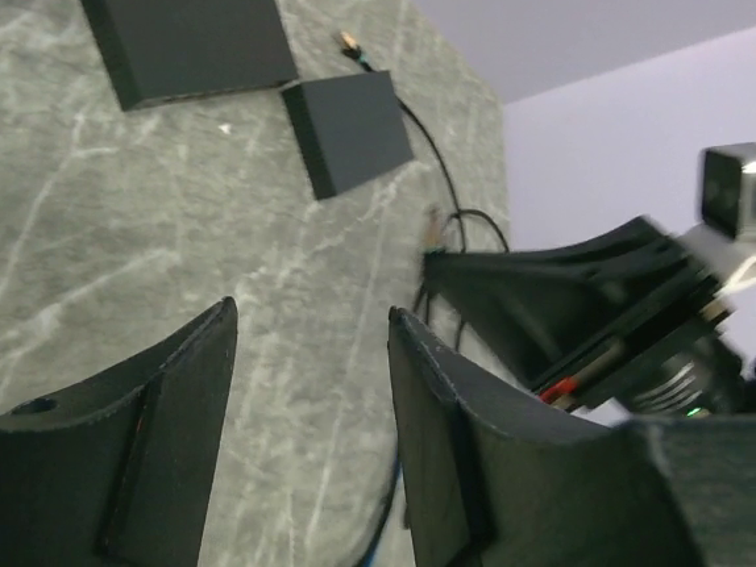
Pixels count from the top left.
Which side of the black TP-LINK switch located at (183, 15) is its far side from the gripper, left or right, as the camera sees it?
left

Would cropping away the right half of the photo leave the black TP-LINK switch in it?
yes

